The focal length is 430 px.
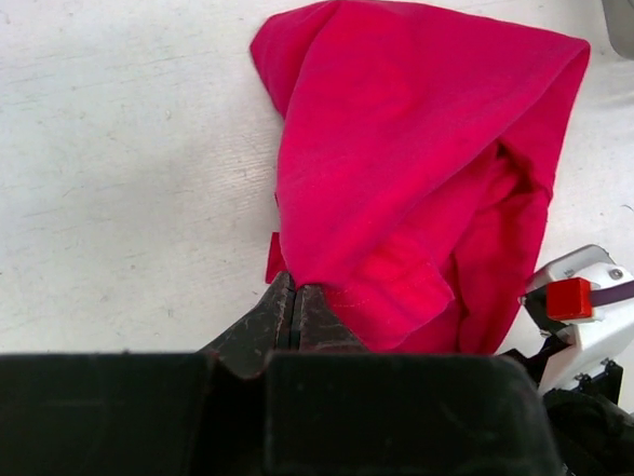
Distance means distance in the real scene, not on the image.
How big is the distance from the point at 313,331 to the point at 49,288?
0.299 m

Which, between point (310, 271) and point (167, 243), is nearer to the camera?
point (310, 271)

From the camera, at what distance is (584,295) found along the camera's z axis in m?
0.206

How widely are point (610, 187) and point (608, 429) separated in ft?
0.772

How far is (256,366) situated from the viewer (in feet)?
0.233

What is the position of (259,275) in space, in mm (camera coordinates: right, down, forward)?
(-45, 30, 334)

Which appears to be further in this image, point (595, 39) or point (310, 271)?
point (595, 39)

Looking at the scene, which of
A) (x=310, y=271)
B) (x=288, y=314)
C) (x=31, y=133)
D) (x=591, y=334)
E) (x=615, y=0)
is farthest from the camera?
(x=615, y=0)

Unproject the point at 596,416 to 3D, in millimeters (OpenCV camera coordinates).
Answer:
(153, 97, 229)

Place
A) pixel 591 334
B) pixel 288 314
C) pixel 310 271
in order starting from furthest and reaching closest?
pixel 591 334 > pixel 310 271 > pixel 288 314

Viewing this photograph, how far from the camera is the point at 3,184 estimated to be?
0.306 meters

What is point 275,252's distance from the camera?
0.328 m

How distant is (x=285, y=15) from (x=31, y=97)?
0.644 ft

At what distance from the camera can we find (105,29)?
30.9cm

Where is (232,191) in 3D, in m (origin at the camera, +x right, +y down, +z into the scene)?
(-0.065, -0.036, 0.328)

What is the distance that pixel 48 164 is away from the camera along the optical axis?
1.014ft

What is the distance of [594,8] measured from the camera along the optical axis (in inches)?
14.24

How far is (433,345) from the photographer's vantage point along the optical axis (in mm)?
337

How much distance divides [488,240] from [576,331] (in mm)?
131

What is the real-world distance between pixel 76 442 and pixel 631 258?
1.512 ft

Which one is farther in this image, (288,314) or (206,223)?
(206,223)

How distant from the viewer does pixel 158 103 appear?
31.7 centimetres

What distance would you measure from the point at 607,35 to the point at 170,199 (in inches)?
15.58
